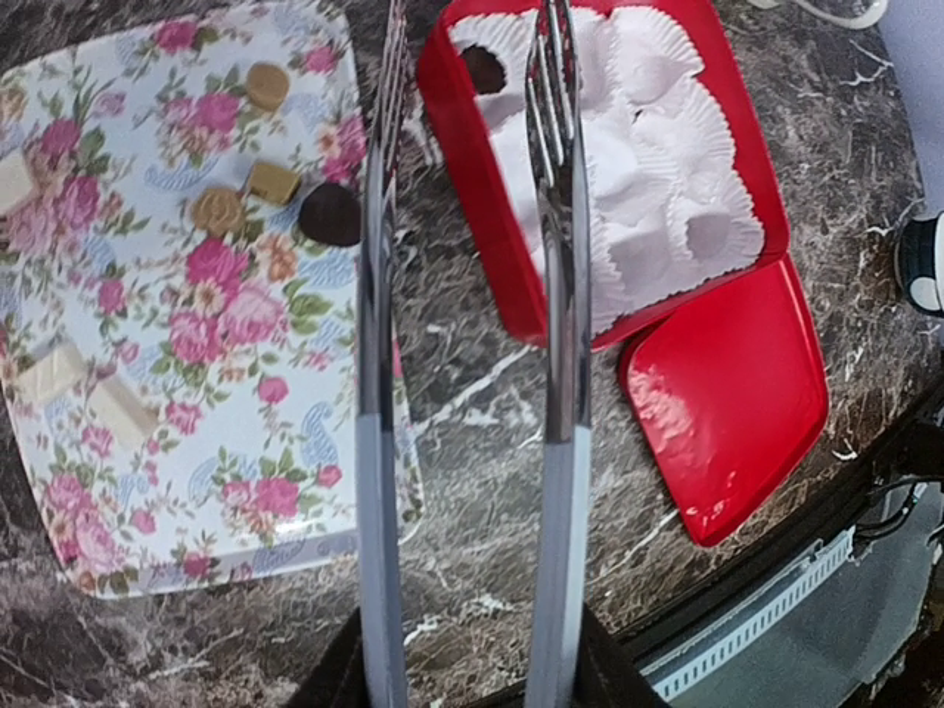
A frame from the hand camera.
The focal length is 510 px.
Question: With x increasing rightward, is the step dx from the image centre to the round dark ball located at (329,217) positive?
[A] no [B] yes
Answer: [A]

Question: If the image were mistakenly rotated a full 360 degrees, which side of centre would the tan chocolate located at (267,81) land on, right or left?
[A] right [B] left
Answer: [B]

